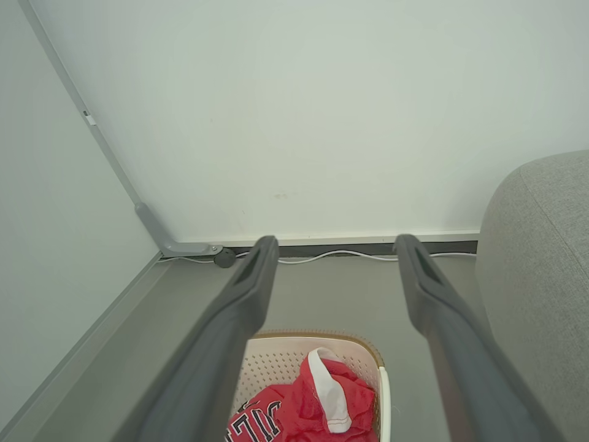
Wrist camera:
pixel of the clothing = (308,412)
